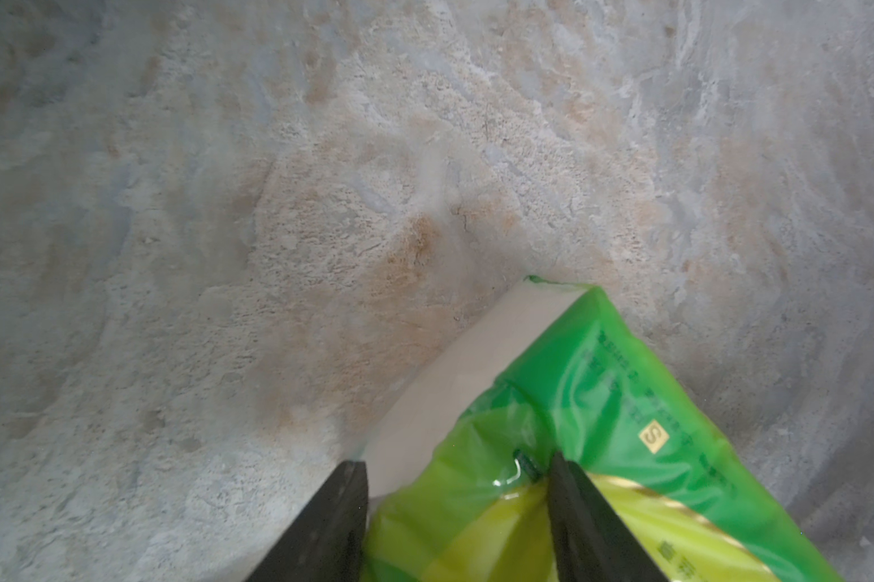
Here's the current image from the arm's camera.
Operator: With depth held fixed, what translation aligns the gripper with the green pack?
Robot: right by 2.9 centimeters / up by 2.1 centimeters
